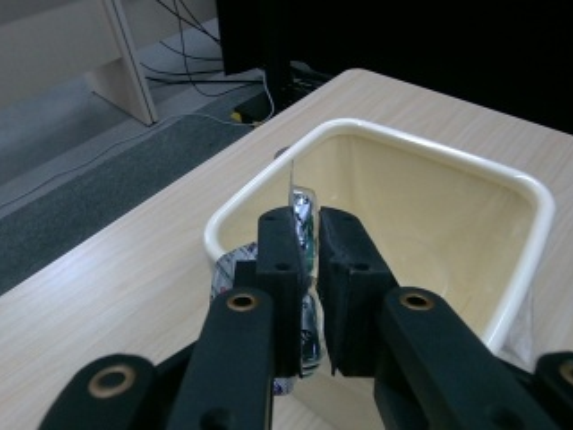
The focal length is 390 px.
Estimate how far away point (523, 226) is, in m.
0.223
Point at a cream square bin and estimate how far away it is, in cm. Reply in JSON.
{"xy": [453, 210], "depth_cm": 26.9}
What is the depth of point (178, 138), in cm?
164.1
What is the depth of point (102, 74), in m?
1.759
